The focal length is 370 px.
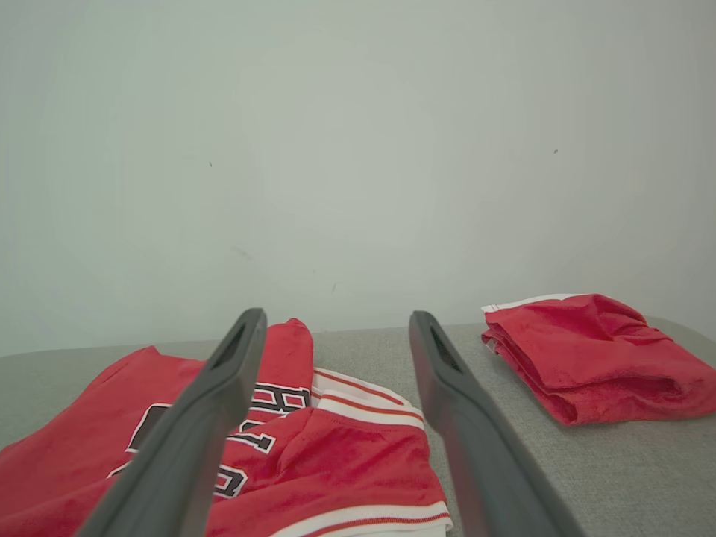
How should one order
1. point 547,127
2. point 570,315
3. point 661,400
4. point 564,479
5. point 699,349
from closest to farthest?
point 564,479, point 661,400, point 570,315, point 699,349, point 547,127

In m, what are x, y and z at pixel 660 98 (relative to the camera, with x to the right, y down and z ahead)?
(0.433, -0.245, 0.531)

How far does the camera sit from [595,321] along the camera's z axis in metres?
0.343

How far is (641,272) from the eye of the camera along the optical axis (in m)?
0.614

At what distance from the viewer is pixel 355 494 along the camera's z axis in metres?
0.215

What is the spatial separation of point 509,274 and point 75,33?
0.809 m

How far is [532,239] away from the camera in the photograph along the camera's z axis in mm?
608

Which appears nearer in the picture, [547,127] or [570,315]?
[570,315]

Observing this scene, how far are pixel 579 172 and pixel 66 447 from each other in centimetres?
70.3

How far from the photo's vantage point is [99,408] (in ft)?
1.047

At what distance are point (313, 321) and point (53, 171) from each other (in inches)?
21.34

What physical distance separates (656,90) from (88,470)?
0.793 meters

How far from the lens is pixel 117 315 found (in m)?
0.704

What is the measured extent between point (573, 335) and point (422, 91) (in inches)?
16.05

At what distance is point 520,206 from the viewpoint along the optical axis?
0.593 metres

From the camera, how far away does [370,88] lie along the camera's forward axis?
0.555 meters

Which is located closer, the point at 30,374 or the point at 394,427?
the point at 394,427

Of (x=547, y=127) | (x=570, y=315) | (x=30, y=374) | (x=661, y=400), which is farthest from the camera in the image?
(x=547, y=127)

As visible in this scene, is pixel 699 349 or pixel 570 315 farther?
pixel 699 349

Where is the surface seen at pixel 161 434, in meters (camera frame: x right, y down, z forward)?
(-0.037, 0.031, 0.067)

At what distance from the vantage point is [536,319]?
332 millimetres

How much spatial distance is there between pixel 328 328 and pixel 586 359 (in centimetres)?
46.1

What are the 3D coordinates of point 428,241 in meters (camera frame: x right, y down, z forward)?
(0.115, -0.045, 0.620)
